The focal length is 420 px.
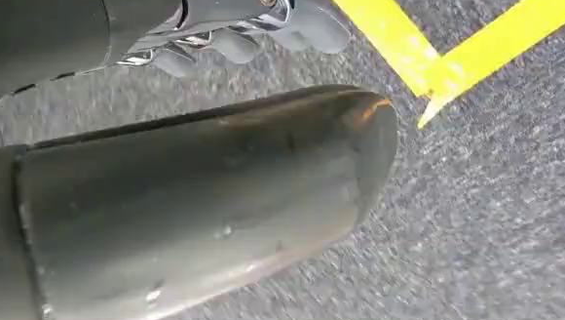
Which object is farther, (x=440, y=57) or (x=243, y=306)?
(x=243, y=306)

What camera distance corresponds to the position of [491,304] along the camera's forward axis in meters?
0.704

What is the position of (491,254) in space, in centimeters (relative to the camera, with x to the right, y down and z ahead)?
(31.7, 14.4, 67.2)

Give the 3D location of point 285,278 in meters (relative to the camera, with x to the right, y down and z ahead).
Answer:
(0.003, 0.220, 0.788)

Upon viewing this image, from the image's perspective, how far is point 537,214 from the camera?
63.4cm

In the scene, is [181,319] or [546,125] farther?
[181,319]

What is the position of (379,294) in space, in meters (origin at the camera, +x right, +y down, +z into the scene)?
(0.165, 0.233, 0.751)

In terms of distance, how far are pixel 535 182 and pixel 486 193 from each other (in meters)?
0.063

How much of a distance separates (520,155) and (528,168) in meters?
0.022

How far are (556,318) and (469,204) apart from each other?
0.234 m

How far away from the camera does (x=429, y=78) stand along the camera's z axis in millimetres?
588

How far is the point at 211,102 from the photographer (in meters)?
0.678

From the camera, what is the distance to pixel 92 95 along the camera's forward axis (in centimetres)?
73.5

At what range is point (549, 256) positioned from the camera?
654mm

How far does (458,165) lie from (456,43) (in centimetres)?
17.5

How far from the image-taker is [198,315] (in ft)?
2.881

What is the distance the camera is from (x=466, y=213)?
2.154ft

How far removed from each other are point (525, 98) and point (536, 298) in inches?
12.65

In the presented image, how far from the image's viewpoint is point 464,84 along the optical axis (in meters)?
0.582

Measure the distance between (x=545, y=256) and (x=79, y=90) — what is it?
816 mm

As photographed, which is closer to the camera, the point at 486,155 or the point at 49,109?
the point at 486,155
